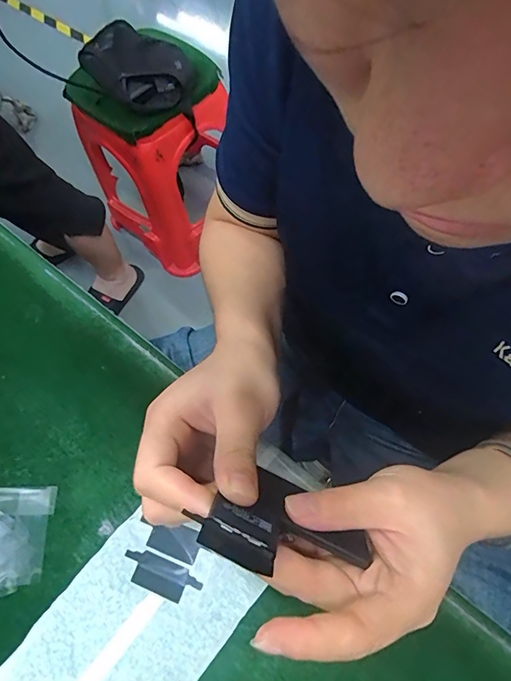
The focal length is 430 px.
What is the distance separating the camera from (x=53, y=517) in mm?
279

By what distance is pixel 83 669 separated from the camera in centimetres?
24.4

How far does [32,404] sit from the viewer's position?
0.311 m

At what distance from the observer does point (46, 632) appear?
25.2cm

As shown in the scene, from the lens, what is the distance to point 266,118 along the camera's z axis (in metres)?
0.272

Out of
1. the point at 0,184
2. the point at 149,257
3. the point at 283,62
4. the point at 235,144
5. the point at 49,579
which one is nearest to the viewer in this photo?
the point at 283,62

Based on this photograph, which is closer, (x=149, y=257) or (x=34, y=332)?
(x=34, y=332)

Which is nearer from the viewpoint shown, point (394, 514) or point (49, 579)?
point (394, 514)

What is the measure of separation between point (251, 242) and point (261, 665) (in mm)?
292

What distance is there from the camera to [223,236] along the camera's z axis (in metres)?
0.382

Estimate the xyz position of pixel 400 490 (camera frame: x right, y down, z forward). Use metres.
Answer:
(0.068, 0.070, 0.202)

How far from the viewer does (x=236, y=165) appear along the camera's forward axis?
1.089ft

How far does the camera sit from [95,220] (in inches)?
35.90

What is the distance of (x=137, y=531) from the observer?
272 millimetres

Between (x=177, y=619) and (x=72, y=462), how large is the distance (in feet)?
0.391

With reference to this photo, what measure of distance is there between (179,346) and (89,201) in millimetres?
485

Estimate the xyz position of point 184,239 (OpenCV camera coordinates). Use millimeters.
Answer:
(-185, -265, 1129)

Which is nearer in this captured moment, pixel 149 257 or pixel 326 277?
pixel 326 277

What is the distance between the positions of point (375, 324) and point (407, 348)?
0.029m

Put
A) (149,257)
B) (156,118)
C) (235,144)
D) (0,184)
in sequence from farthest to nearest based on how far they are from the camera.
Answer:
(149,257)
(156,118)
(0,184)
(235,144)

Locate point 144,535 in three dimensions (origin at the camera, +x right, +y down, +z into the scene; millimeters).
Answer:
(-70, 122, 271)

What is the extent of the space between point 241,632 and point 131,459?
0.405ft

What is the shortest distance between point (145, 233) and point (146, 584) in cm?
98.7
